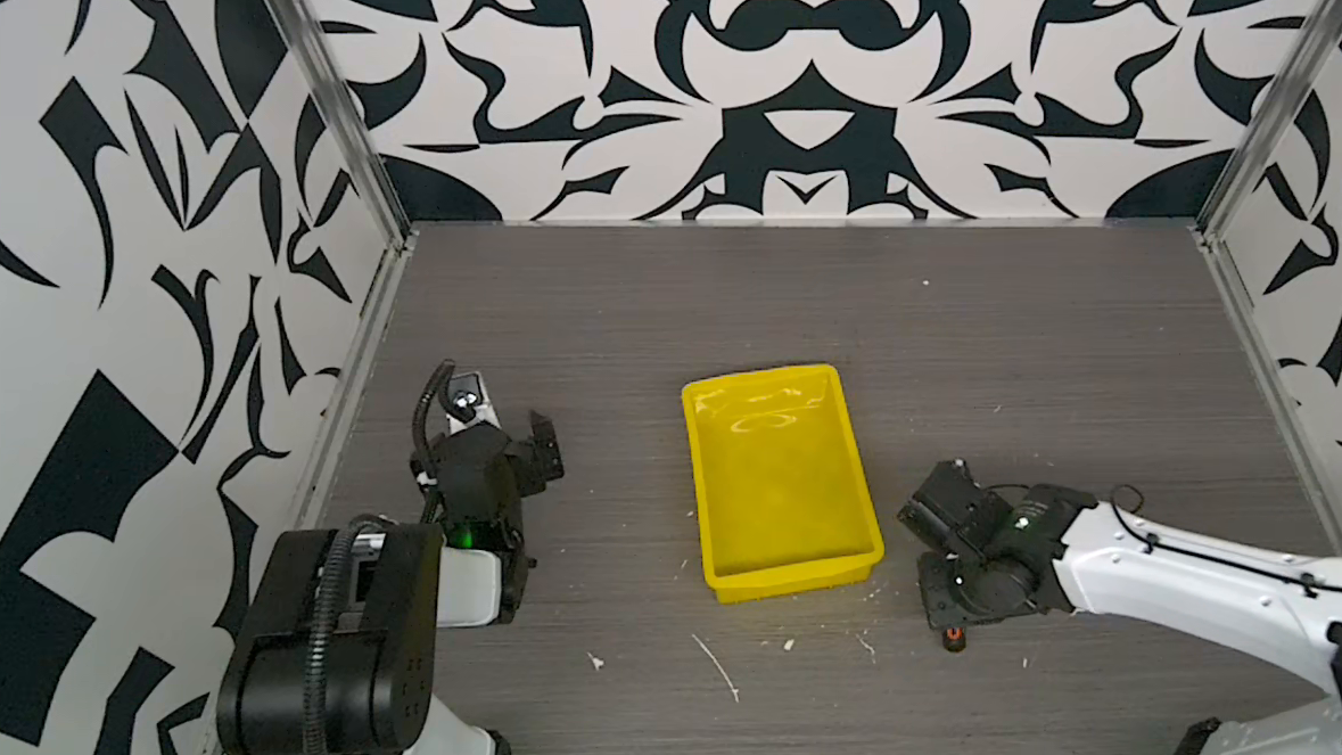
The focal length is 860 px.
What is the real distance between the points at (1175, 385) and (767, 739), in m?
0.642
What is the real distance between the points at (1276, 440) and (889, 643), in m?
0.540
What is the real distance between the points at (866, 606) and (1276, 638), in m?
0.461
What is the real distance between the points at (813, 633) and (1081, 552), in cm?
37.3
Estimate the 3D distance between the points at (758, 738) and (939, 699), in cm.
18.0
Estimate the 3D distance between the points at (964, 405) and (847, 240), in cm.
34.4
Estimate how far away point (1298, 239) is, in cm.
109.3
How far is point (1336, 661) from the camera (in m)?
0.440
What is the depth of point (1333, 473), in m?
1.032
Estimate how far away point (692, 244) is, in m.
1.266
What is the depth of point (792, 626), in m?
0.878
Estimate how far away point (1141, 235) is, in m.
1.241
